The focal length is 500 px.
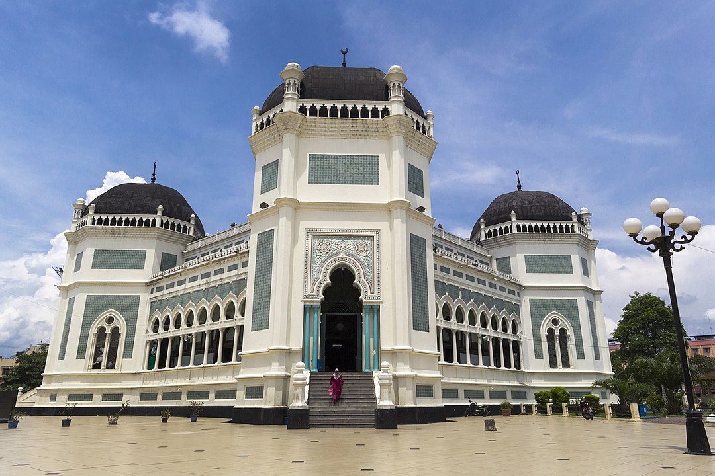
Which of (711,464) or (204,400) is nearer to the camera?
(711,464)

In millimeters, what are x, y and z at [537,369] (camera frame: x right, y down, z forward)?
(12192, 8926, 33656)

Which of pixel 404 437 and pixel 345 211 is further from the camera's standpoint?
pixel 345 211

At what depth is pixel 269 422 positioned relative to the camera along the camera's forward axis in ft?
64.7

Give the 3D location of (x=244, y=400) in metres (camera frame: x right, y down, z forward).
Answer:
(-4.83, 6.98, 21.31)

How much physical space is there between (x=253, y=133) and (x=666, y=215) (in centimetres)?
1908

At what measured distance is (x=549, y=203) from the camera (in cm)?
3759

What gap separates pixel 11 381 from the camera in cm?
4475

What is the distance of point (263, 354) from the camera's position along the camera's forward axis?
829 inches

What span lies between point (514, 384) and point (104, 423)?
77.4 feet

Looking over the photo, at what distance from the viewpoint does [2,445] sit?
11984 millimetres

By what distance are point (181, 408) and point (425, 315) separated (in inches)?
623

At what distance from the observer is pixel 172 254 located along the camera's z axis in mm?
35219

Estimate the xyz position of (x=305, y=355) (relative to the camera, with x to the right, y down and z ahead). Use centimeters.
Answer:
(-219, 496, 2102)

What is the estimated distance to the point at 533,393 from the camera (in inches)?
1307

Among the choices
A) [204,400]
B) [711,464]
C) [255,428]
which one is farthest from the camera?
[204,400]

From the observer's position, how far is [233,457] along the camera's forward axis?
9.70 metres

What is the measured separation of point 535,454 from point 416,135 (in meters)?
17.6

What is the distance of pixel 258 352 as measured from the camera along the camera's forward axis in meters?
21.1

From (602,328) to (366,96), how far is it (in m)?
24.5

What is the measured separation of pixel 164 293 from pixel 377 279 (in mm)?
17058

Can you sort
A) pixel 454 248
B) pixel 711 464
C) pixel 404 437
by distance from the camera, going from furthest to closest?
1. pixel 454 248
2. pixel 404 437
3. pixel 711 464

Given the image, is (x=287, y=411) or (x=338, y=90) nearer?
(x=287, y=411)
